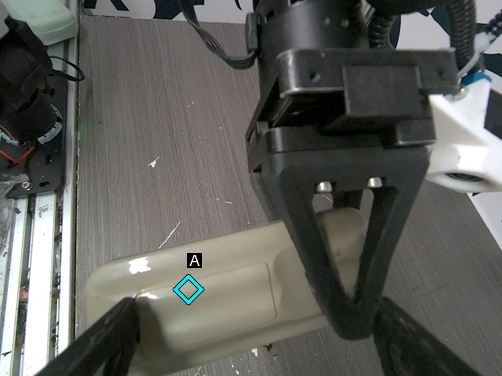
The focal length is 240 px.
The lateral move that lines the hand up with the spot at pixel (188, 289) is 26 millimetres to the left.
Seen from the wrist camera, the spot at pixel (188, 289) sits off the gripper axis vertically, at 4 millimetres up.
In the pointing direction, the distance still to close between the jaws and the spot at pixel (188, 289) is 5 millimetres.
